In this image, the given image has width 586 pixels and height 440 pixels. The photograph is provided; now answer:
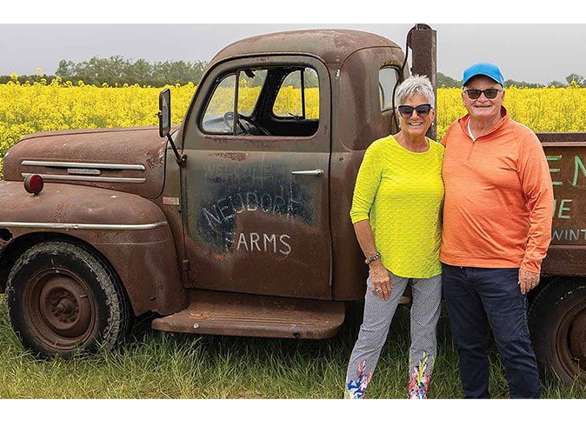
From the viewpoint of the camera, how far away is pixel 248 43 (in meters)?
4.86

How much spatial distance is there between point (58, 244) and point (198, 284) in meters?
0.95

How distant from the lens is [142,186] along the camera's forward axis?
514cm

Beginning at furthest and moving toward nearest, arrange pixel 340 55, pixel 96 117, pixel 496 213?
pixel 96 117 → pixel 340 55 → pixel 496 213

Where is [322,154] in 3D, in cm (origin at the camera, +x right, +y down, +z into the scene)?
(17, -38, 456)

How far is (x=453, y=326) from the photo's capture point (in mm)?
4029

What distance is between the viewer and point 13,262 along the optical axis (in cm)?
543

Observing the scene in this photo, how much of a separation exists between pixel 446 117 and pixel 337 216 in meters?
3.82

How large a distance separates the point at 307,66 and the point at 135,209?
141cm

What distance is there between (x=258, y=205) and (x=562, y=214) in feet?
5.75

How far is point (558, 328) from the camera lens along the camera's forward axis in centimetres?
442

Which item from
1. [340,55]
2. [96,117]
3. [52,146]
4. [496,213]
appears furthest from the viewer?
[96,117]

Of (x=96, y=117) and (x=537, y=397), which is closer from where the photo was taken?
(x=537, y=397)

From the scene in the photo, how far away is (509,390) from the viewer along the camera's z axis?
175 inches

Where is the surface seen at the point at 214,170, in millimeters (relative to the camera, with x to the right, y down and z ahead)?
(-486, -304, 4870)

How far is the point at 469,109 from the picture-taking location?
12.2ft

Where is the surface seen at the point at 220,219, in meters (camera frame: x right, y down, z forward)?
(-0.45, 0.00, 4.88)

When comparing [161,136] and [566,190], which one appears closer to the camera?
[566,190]

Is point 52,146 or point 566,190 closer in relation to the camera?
point 566,190

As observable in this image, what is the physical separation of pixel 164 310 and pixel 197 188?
31.4 inches

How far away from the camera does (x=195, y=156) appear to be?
4947 mm

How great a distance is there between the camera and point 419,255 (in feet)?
12.8

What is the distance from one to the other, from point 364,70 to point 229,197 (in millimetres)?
1124
